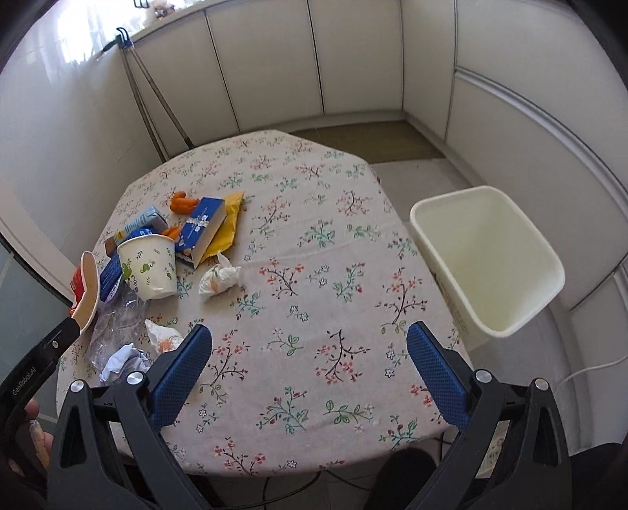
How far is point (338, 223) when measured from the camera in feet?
1.053

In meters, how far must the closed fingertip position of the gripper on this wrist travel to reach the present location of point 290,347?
0.115

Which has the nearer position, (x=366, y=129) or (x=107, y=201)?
(x=107, y=201)

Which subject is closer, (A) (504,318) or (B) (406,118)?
(A) (504,318)

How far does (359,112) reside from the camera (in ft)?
3.303

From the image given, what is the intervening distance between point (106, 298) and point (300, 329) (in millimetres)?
286

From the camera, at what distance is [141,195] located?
471 mm

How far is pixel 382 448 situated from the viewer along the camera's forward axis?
15.7cm

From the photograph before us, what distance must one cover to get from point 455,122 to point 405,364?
84.1 centimetres

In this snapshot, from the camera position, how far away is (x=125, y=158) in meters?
0.663

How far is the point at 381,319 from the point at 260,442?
0.565 feet

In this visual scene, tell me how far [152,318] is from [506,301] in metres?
0.615

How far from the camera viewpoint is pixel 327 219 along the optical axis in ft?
1.079

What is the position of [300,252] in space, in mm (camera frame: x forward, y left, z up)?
(301, 11, 8)

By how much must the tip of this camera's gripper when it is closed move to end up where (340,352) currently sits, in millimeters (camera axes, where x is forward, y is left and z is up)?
(92, -29, -53)

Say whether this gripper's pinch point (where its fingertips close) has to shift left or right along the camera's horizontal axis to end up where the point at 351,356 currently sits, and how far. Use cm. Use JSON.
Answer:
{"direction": "right", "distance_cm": 4.0}

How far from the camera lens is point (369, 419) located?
17.7 cm

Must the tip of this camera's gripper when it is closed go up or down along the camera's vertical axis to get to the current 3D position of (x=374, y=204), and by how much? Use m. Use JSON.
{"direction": "up", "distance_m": 0.115}

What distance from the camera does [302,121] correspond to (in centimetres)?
102.4

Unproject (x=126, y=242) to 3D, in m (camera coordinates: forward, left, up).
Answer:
(0.249, 0.238, 0.022)

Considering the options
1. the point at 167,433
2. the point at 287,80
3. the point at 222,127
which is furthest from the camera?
the point at 222,127

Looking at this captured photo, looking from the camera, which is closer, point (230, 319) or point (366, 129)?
point (230, 319)

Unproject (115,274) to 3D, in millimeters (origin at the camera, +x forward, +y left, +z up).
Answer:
(273, 286, -22)

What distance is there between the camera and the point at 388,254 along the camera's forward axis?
278 mm

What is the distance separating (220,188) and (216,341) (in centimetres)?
28.9

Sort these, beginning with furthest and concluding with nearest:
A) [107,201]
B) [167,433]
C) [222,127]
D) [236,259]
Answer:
1. [222,127]
2. [107,201]
3. [236,259]
4. [167,433]

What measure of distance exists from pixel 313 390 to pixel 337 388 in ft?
0.073
